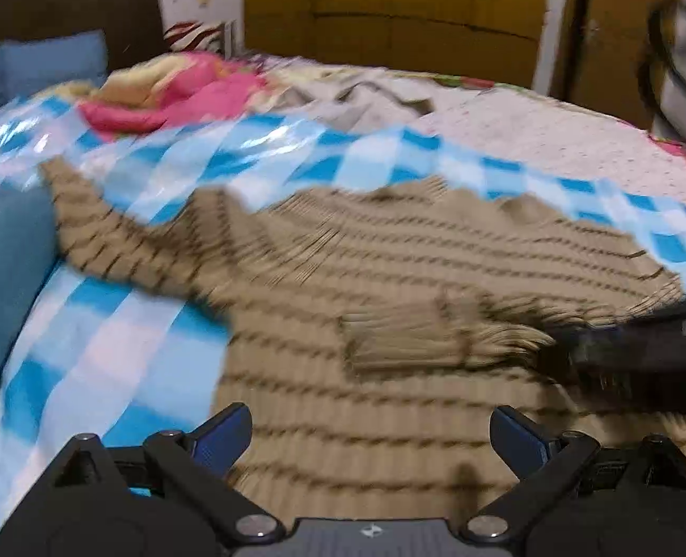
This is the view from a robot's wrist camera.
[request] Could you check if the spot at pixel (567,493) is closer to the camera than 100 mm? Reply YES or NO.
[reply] YES
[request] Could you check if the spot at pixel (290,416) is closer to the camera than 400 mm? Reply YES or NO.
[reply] YES
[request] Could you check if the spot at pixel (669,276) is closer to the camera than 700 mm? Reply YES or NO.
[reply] YES
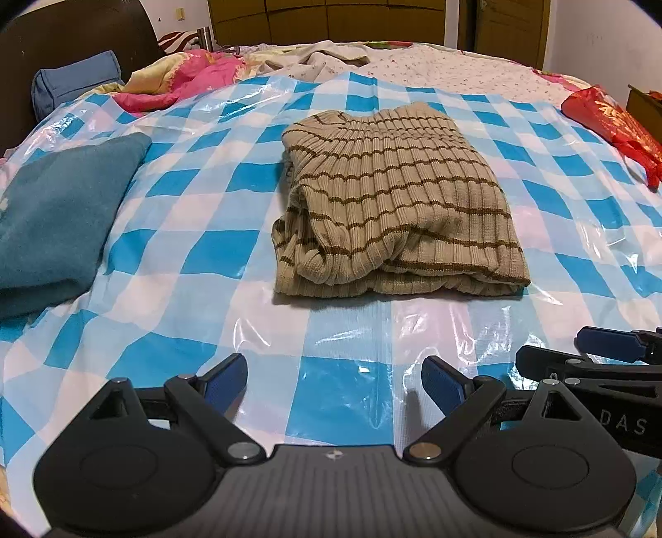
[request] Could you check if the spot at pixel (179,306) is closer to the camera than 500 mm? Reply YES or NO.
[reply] YES
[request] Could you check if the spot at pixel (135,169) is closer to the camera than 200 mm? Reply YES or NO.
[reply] NO
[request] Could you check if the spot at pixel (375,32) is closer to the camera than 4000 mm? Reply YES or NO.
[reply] YES
